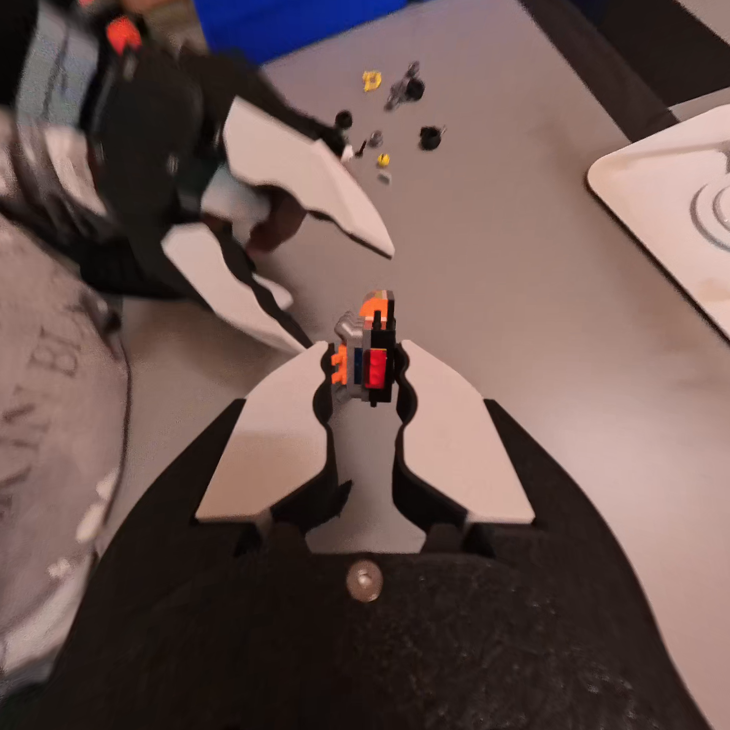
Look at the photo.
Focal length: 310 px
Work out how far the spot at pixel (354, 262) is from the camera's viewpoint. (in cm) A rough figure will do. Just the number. 31
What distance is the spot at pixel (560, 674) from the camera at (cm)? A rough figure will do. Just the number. 4
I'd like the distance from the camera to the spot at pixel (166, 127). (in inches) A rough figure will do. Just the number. 5
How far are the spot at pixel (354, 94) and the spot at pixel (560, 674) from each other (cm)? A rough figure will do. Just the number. 53
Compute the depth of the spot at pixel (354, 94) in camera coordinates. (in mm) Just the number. 396
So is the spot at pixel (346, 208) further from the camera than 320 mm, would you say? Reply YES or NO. NO
